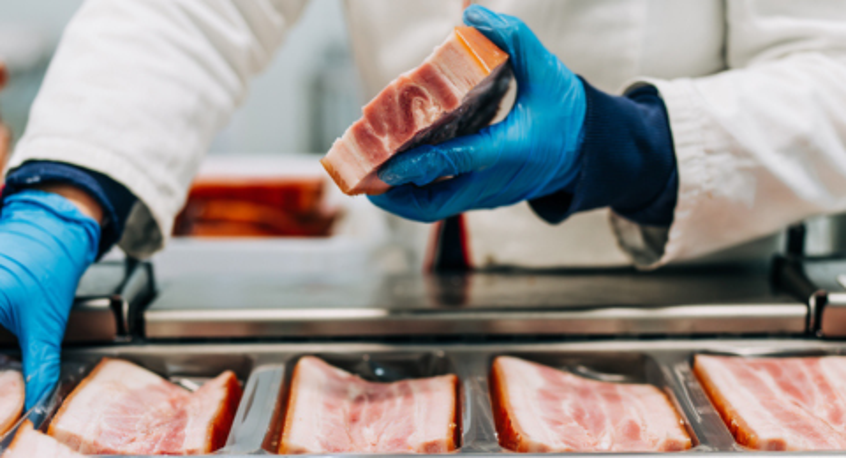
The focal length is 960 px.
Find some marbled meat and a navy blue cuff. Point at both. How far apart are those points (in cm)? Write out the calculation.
Marbled meat: at (578, 413), depth: about 66.5 cm
Navy blue cuff: at (621, 161), depth: about 69.9 cm
Gap across the image: about 18.0 cm
Depth gap = 69.9 - 66.5 = 3.4 cm
Total distance = sqrt(gap across the image^2 + depth gap^2) = sqrt(18.0^2 + 3.4^2) = 18.3 cm
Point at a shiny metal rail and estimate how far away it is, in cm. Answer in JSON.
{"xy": [471, 303], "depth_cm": 73.7}
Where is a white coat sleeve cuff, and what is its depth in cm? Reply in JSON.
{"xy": [690, 184], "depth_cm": 71.4}
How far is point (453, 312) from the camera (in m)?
0.721
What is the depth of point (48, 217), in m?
0.696
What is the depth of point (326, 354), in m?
0.715
